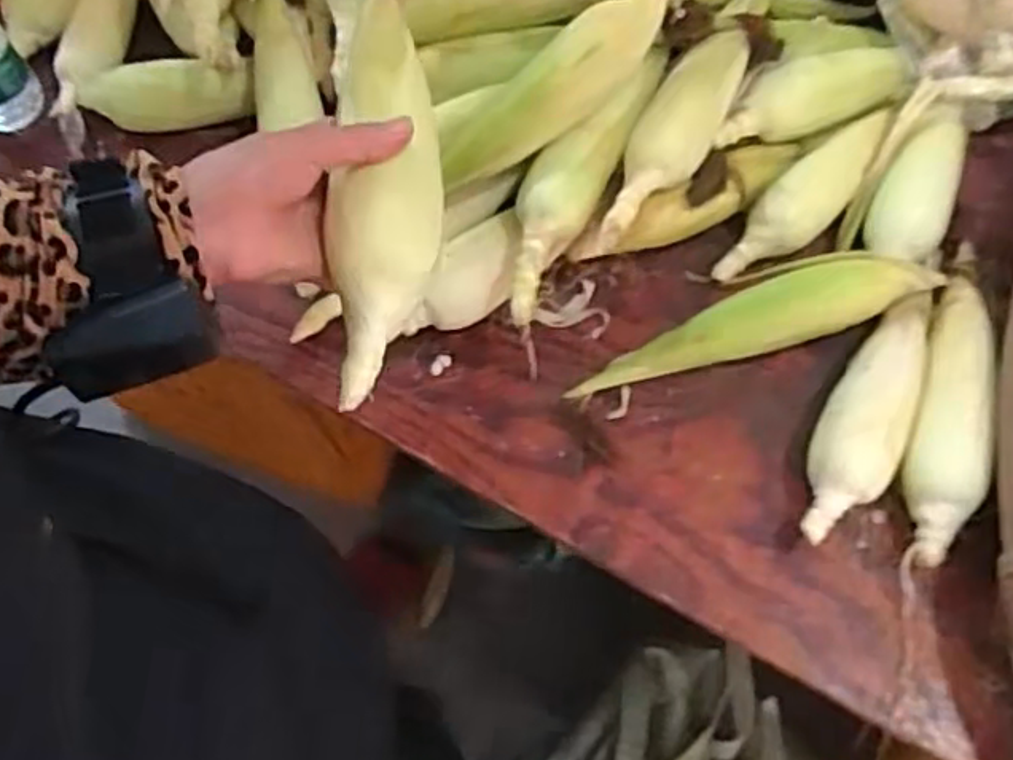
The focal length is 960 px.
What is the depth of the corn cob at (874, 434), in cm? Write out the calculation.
Edge pixels: (905, 299), (824, 539)
Actual size ≈ 18.7 cm
Size in pixels = √((905 − 824)² + (539 − 299)²) = 253 px
Depth = focal length × actual size ÷ size in pixels = 960 × 18.7 ÷ 253 = 71.0 cm
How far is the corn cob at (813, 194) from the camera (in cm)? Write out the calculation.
Edge pixels: (713, 279), (893, 108)
Actual size ≈ 19.8 cm
Size in pixels = √((893 − 713)² + (279 − 108)²) = 248 px
Depth = focal length × actual size ÷ size in pixels = 960 × 19.8 ÷ 248 = 76.6 cm
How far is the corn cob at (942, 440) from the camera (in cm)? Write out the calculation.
Edge pixels: (979, 289), (918, 568)
Actual size ≈ 20.9 cm
Size in pixels = √((979 − 918)² + (568 − 289)²) = 286 px
Depth = focal length × actual size ÷ size in pixels = 960 × 20.9 ÷ 286 = 70.2 cm
